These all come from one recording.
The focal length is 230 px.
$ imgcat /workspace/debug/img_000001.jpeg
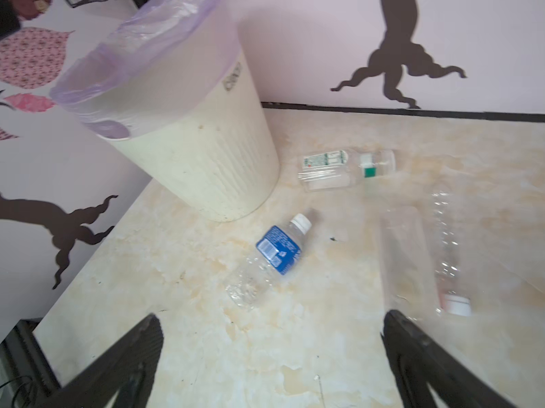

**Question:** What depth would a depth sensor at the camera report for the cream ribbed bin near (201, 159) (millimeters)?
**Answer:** Approx. 326 mm

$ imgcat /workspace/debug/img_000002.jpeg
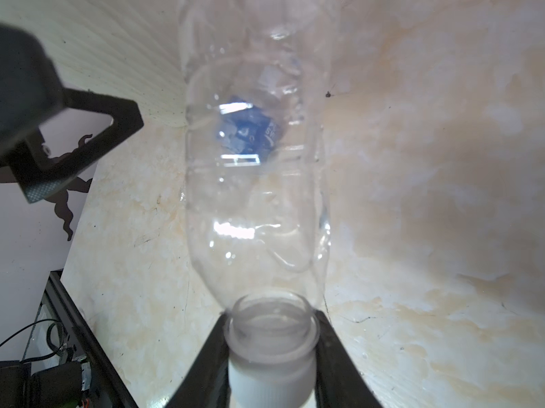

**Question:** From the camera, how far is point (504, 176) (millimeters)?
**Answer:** Approx. 155 mm

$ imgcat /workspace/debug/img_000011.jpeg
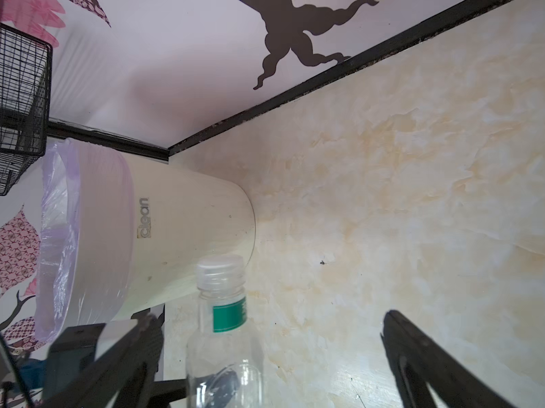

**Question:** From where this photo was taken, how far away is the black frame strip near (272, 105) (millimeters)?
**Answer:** Approx. 494 mm

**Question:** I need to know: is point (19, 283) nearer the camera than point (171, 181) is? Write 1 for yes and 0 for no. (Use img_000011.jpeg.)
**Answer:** 0

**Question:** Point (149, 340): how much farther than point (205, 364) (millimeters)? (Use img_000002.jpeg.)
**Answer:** Approx. 254 mm

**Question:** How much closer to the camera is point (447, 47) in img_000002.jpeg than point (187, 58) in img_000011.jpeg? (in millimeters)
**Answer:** 217 mm

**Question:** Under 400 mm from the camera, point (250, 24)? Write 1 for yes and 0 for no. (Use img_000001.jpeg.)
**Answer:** 0

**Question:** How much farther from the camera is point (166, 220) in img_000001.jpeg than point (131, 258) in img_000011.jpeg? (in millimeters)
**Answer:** 256 mm

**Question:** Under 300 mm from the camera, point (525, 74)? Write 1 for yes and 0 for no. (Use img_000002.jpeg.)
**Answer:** 1

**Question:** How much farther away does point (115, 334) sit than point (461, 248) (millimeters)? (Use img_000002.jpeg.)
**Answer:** Approx. 209 mm

